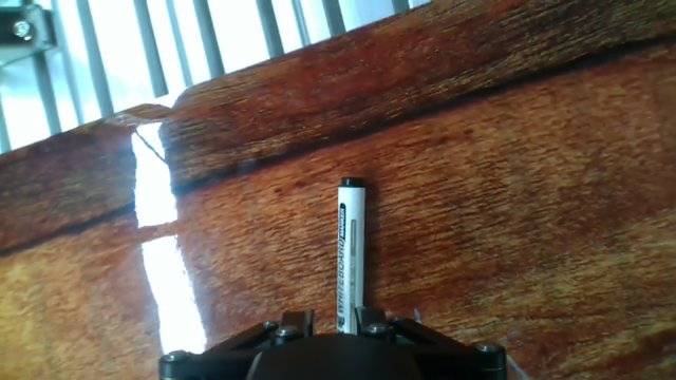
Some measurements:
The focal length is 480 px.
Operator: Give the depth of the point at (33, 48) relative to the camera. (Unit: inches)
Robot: 12.2 inches
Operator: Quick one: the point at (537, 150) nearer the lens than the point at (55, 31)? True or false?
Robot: true
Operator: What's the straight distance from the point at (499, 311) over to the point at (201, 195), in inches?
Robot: 7.6 inches
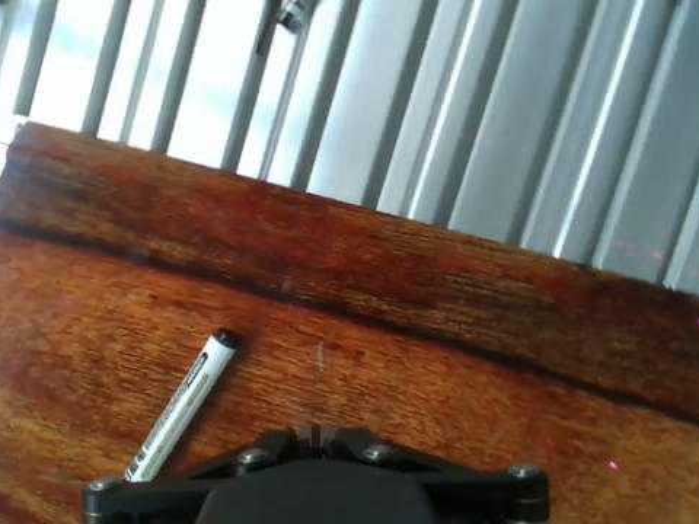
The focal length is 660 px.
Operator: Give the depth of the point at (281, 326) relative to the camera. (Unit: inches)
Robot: 14.3 inches
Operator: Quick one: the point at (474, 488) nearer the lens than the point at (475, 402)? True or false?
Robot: true
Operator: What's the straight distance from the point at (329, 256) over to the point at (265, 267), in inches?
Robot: 1.4 inches
